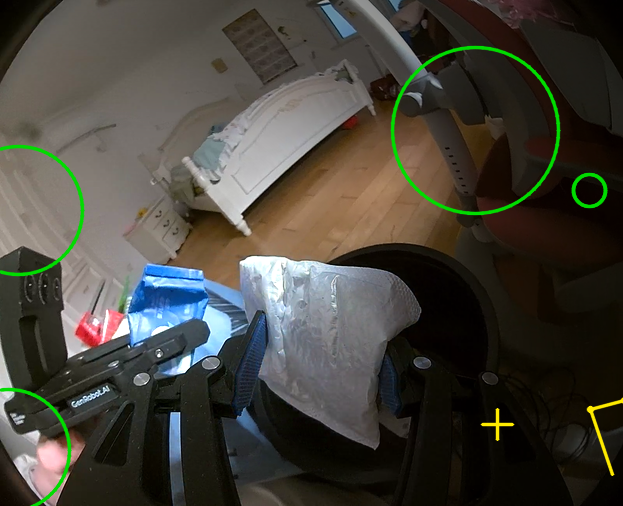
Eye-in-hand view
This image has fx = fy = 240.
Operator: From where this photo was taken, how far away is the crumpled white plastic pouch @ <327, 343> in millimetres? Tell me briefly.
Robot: 98mm, roughly.
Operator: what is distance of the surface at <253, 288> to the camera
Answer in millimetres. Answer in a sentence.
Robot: It's 126mm away.
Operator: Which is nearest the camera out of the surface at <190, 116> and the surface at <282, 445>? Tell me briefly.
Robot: The surface at <282, 445>, I think.
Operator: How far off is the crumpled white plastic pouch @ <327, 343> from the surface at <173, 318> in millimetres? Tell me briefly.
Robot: About 105mm.
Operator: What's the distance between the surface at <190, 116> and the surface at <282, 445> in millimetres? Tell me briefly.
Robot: 3937mm or so.
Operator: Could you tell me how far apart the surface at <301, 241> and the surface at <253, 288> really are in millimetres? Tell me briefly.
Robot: Looks like 1153mm.
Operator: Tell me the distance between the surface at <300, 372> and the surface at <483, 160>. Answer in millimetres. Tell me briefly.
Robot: Approximately 1328mm.
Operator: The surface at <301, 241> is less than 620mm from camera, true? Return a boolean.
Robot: false
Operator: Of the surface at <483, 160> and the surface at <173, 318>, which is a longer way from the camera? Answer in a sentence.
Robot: It's the surface at <483, 160>.
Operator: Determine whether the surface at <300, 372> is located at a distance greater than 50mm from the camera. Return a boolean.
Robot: true
